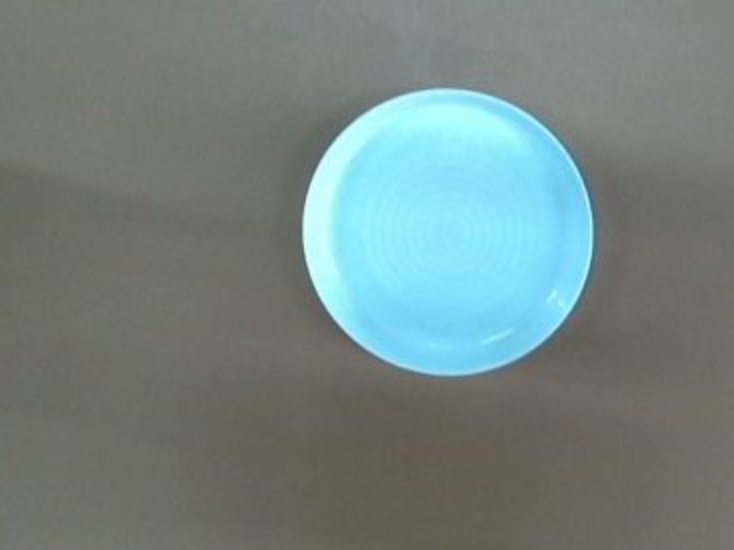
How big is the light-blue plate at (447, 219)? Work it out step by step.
Real size ≈ 18.5 cm
Opposite edges: (305, 233), (593, 233)
Apparent size = 593 − 305 = 288 px
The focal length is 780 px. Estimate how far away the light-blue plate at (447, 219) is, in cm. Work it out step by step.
Distance from the camera = focal length × real size / apparent size = 780 × 18.5 / 288 = 50.1 cm
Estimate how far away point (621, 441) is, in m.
0.56
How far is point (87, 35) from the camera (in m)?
0.47
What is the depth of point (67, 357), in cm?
54.6
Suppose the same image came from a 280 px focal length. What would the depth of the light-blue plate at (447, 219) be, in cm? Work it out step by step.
Distance from the camera = focal length × real size / apparent size = 280 × 18.5 / 288 = 18.0 cm
